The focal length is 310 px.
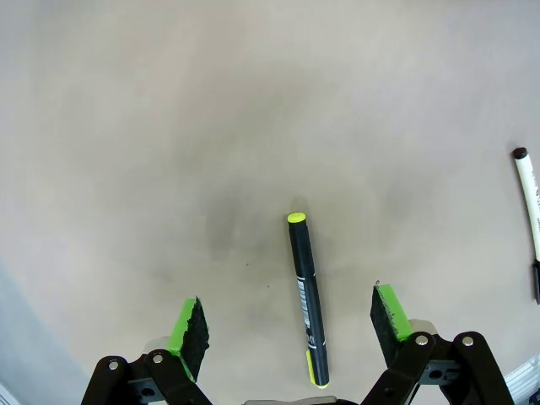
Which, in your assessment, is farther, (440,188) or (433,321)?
(433,321)

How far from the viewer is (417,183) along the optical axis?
5.86 inches

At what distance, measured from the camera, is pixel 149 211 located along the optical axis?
161 mm

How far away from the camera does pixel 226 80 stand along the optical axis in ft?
0.454

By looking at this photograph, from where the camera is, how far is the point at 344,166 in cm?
14.9

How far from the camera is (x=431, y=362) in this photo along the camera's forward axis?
3.21 inches

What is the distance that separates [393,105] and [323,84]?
3.7 centimetres

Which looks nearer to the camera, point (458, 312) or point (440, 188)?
point (440, 188)

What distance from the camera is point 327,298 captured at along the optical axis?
17.3 cm

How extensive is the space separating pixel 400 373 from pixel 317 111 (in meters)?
0.116

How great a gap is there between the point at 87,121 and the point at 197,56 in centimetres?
7.3

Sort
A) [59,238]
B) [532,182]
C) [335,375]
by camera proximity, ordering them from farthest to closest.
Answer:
1. [335,375]
2. [59,238]
3. [532,182]

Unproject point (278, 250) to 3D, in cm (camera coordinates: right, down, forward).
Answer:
(0.6, 2.5, 16.4)

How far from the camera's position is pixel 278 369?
0.194 m

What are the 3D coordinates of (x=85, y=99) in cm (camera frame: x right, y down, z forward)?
(-10.3, -5.9, 14.3)

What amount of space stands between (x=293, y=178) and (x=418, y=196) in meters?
0.069

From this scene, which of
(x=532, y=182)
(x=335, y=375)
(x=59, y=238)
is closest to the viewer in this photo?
(x=532, y=182)

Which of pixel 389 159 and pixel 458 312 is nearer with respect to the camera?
pixel 389 159

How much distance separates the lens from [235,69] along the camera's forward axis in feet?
0.448

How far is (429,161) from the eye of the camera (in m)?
0.145

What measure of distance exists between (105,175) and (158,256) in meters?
0.056

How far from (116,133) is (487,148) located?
0.207 metres

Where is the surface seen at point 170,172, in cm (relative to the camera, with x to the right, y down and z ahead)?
(-5.1, -1.7, 15.4)
